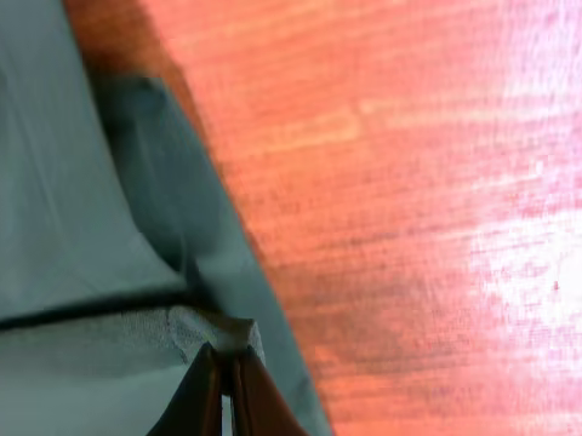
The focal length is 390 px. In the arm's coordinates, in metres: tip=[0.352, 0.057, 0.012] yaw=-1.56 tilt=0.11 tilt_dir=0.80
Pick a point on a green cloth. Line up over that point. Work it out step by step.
Green cloth: at (45, 223)
Where the gripper would land: (238, 316)
Error right in the image ≈ -0.052 m
Error up in the image ≈ 0.027 m
Image right, in the arm's axes = (cos(yaw), sin(yaw)) = (cos(-1.56), sin(-1.56)) = (0.011, -1.000)
Image up, in the arm's axes = (-sin(yaw), cos(yaw)) = (1.000, 0.011)
Move = error right × image right + error up × image up = -0.052 × (0.011, -1.000) + 0.027 × (1.000, 0.011) = (0.026, 0.052) m
Target = tip + move = (0.352, 0.057) + (0.026, 0.052) = (0.378, 0.109) m
Distance to move = √(0.026² + 0.052²) = 0.058 m
Lined up before moving (within 0.02 m)? 0.058 ≥ 0.02, so no
